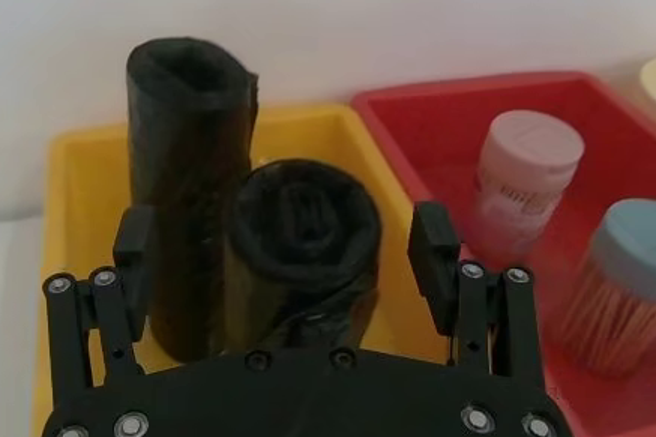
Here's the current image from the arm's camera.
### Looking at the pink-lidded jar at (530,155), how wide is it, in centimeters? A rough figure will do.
5 cm

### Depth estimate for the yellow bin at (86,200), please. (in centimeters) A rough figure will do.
36 cm

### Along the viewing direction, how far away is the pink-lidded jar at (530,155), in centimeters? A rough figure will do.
33 cm

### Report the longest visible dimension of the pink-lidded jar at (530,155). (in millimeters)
96 mm

